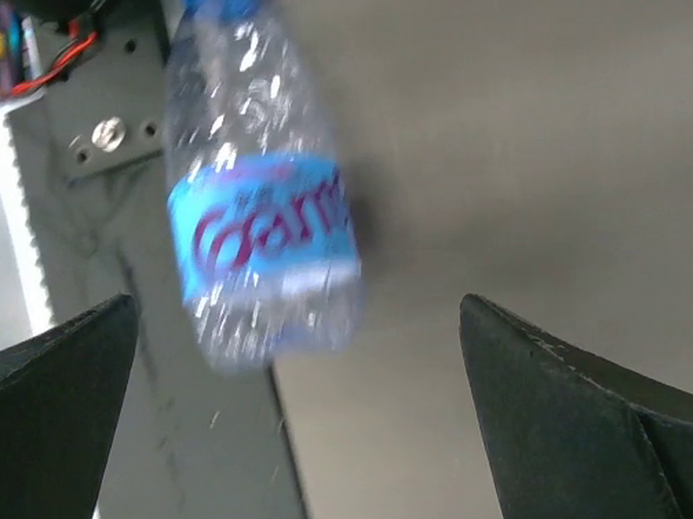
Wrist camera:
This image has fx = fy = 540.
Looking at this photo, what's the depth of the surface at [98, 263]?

25.6 cm

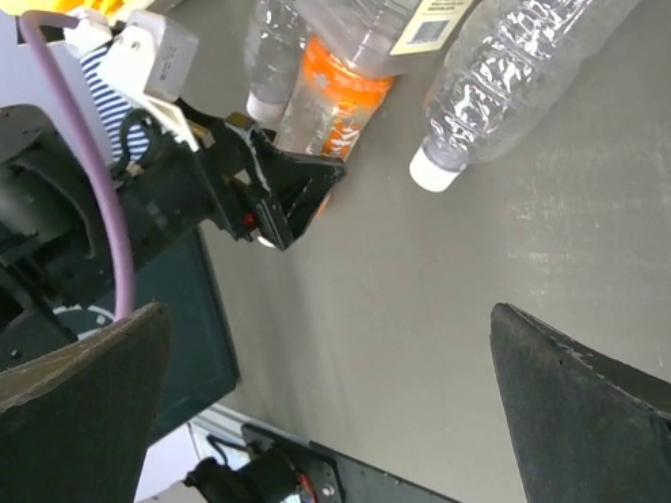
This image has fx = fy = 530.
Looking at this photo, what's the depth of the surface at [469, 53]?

28.4 cm

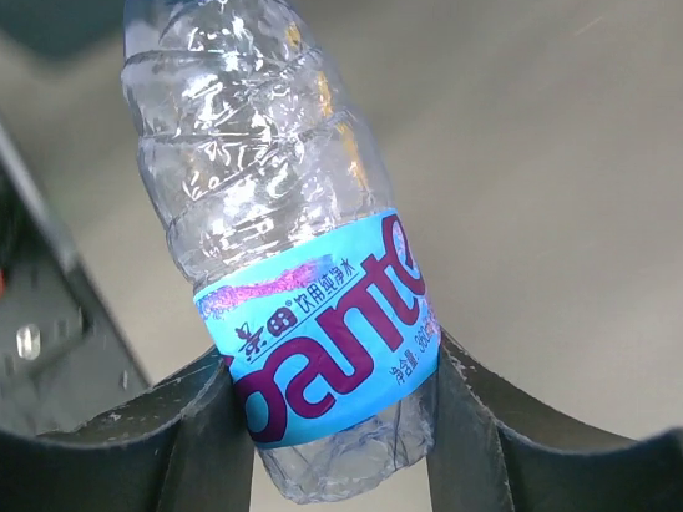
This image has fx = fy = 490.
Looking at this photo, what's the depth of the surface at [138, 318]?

32.2 cm

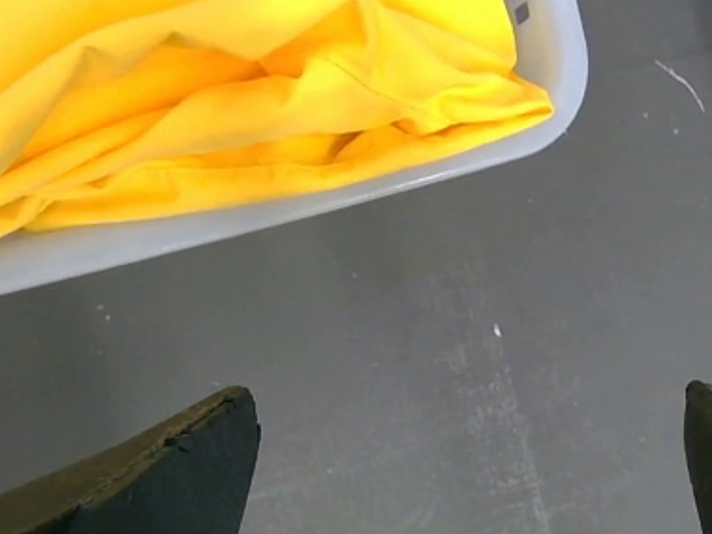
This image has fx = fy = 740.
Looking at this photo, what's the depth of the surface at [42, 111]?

19.1 cm

